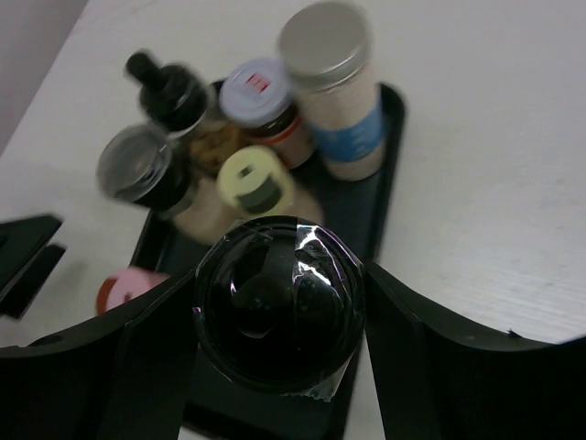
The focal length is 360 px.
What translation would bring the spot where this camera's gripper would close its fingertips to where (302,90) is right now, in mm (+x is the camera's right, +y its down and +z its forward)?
(10, -106, 85)

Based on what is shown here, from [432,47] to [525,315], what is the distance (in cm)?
27.2

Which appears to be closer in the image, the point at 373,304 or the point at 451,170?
the point at 373,304

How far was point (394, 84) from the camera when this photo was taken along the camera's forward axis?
0.367m

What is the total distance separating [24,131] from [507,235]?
0.640 metres

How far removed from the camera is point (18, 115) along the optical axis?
583 millimetres

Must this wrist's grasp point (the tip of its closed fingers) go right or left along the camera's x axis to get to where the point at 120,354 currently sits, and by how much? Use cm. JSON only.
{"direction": "left", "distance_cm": 3.2}

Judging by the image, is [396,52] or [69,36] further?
[69,36]

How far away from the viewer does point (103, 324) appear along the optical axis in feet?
0.280

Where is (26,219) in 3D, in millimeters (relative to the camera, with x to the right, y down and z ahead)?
(-209, -3, 277)

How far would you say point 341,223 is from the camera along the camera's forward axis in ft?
1.099

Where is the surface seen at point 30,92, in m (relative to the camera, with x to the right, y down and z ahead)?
(-0.443, -0.220, 0.597)

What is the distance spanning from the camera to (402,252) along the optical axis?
1.018ft

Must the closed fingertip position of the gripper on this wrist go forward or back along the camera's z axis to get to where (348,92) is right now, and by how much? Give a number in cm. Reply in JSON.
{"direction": "forward", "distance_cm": 8.1}

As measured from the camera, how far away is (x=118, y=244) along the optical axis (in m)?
0.405

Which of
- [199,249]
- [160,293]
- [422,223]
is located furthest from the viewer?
[199,249]

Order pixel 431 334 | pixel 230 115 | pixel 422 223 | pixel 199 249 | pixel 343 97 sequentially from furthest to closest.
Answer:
pixel 199 249, pixel 422 223, pixel 230 115, pixel 343 97, pixel 431 334

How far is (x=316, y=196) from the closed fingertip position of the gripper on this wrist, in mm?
208

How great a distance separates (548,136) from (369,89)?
0.593 ft

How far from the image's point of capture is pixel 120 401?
7.6 cm

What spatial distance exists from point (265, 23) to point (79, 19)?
1.167 feet

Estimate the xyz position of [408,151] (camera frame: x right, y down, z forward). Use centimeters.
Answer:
(10.8, -6.7, 33.9)

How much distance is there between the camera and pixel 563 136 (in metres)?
0.302

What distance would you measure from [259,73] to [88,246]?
0.287m

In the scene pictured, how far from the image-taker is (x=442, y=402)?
6.5 centimetres

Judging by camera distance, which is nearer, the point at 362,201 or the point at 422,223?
the point at 422,223

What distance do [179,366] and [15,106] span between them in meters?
0.671
